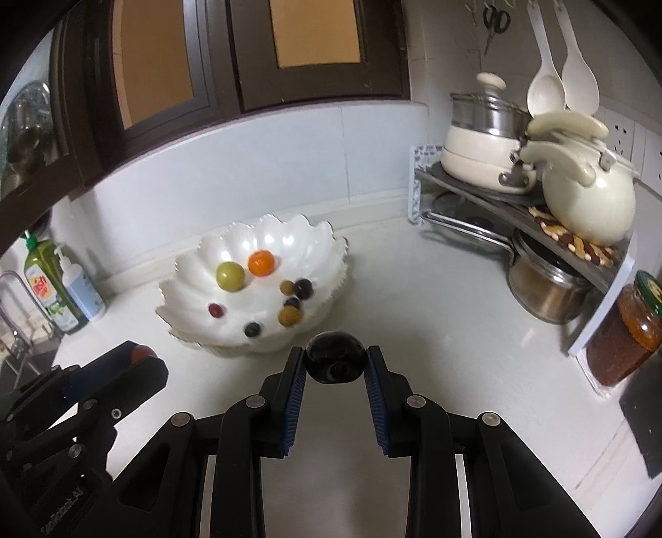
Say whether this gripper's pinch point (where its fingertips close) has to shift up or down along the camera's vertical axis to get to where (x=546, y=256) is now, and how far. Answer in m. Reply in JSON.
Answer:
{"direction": "up", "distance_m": 0.072}

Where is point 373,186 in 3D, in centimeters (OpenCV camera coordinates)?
(8.0, -20.2, 49.3)

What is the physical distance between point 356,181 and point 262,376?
39.4cm

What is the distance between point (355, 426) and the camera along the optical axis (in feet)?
0.741

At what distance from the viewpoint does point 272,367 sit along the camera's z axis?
11.30 inches

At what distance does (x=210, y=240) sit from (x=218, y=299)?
4.51 inches

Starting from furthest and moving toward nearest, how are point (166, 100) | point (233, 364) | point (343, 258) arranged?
point (166, 100) → point (343, 258) → point (233, 364)

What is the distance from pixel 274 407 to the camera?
0.078 m

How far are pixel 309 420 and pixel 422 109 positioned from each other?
1.833ft

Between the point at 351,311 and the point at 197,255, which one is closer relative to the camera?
the point at 351,311

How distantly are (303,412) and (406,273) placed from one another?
0.261m

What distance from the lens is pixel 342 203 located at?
502 millimetres

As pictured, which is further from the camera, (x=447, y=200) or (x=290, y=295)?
(x=447, y=200)

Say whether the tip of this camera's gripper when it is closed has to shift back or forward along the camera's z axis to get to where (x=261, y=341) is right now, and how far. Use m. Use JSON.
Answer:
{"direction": "forward", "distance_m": 0.106}

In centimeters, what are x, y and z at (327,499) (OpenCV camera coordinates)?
(-0.7, 19.4, 16.9)

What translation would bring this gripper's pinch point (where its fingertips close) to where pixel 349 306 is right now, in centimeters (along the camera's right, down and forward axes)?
(1.9, -0.6, 22.4)

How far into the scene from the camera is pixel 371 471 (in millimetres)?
187

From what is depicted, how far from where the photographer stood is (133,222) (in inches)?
15.07

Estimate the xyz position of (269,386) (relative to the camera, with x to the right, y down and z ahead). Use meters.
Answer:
(-0.026, 0.040, 0.092)

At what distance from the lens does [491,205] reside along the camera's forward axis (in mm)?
291

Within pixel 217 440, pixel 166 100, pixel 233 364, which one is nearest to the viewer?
pixel 217 440

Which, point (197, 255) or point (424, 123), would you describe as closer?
point (197, 255)

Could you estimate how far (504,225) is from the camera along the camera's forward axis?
1.356 ft

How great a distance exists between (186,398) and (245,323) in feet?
0.420

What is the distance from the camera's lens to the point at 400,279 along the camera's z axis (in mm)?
385

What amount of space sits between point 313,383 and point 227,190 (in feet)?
1.195

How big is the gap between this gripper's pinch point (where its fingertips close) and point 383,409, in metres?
0.054
